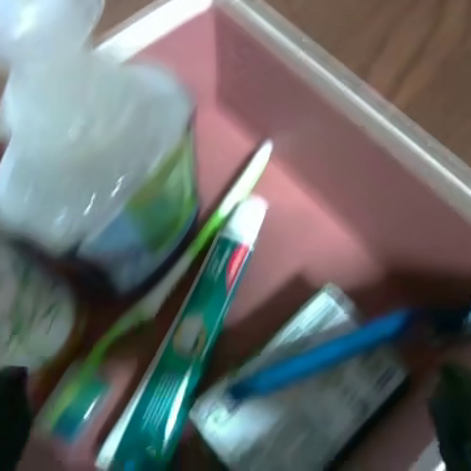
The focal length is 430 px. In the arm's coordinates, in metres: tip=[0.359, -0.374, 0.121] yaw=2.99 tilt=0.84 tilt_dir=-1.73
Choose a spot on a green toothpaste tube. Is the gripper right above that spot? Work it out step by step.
Green toothpaste tube: pixel (141, 444)
Going straight down, the gripper lands at: (216, 396)
Gap right in the picture ≈ -0.033 m
Gap up in the picture ≈ -0.020 m
Picture right, in the arm's axes = (cos(yaw), sin(yaw)) = (cos(2.99), sin(2.99)) = (-0.989, 0.151)
Picture up, in the arm's axes = (-sin(yaw), cos(yaw)) = (-0.151, -0.989)
Move = gap right · picture right + gap up · picture up = -0.033 · (-0.989, 0.151) + (-0.020) · (-0.151, -0.989) = (0.036, 0.015) m
Goal = tip + move = (0.359, -0.374) + (0.036, 0.015) = (0.395, -0.359) m
Distance to move = √(0.036² + 0.015²) = 0.039 m
Lined up (within 0.02 m)? 0.039 ≥ 0.02, so no
